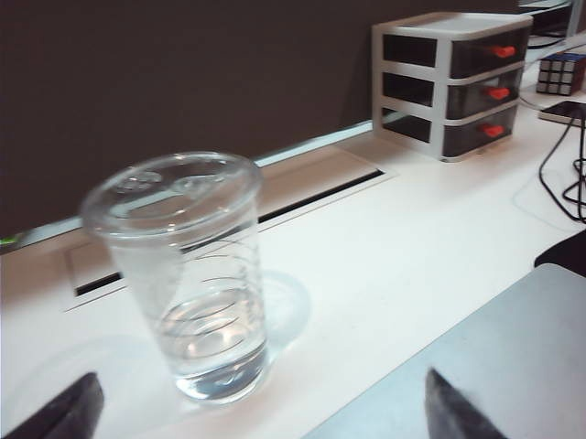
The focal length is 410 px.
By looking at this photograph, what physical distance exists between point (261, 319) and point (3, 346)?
0.225 metres

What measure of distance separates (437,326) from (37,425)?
0.903 feet

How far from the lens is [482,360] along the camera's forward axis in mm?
253

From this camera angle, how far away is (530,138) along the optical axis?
1.899ft

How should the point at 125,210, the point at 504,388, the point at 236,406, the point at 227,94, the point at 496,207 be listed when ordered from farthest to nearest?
1. the point at 227,94
2. the point at 496,207
3. the point at 236,406
4. the point at 504,388
5. the point at 125,210

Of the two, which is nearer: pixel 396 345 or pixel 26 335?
pixel 396 345

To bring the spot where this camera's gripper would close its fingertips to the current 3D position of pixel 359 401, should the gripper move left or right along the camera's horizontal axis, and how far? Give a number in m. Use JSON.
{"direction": "right", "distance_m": 0.042}

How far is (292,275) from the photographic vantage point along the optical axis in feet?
1.226

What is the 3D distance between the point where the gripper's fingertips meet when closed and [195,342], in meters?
0.154

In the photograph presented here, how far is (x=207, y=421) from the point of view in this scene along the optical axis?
0.849 feet

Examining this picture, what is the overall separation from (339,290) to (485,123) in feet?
1.089

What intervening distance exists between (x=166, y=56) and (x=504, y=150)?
1.437 feet

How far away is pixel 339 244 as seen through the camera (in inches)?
16.07

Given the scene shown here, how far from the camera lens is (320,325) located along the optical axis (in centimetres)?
31.9

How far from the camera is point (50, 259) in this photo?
439mm

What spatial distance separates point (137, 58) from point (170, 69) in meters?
0.036

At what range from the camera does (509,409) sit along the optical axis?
0.225 metres

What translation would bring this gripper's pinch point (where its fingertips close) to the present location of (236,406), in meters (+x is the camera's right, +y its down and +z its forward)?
(-0.031, 0.080, 0.170)

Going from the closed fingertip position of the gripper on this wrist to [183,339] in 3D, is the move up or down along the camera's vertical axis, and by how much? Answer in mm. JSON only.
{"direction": "down", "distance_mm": 29}

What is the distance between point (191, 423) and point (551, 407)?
0.676 feet

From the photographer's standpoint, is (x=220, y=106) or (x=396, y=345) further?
(x=220, y=106)

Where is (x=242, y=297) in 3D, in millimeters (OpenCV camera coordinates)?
(-34, 44, 239)

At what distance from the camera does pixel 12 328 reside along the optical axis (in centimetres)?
35.0

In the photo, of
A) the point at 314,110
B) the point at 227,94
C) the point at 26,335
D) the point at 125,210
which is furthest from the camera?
the point at 314,110

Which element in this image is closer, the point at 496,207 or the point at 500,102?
the point at 496,207

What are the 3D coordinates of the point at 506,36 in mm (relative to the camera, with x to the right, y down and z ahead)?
(241, -216, 488)

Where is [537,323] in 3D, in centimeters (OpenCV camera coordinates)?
(15.5, 6.7, 27.4)
